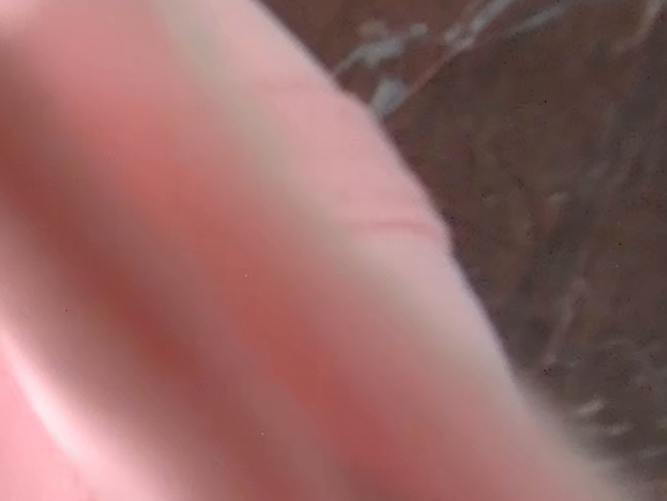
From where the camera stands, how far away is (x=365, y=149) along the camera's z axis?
0.297ft

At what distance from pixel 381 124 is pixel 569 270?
0.027 meters

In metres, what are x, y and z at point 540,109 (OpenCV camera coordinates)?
(0.021, -0.014, 0.092)

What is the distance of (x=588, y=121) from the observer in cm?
9.2

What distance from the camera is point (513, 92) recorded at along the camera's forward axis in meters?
0.092

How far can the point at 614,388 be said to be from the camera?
0.093 m

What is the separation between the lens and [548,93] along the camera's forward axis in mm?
92

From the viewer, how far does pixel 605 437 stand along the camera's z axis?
93mm

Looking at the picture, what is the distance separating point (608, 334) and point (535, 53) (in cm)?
3.2

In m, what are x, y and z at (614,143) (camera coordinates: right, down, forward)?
(0.029, -0.010, 0.092)

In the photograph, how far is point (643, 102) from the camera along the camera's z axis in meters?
0.093

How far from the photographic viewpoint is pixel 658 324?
0.093m

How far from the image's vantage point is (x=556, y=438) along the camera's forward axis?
9.3 cm

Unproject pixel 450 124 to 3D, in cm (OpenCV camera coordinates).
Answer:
(1.2, -1.4, 9.2)

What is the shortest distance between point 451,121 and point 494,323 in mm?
24
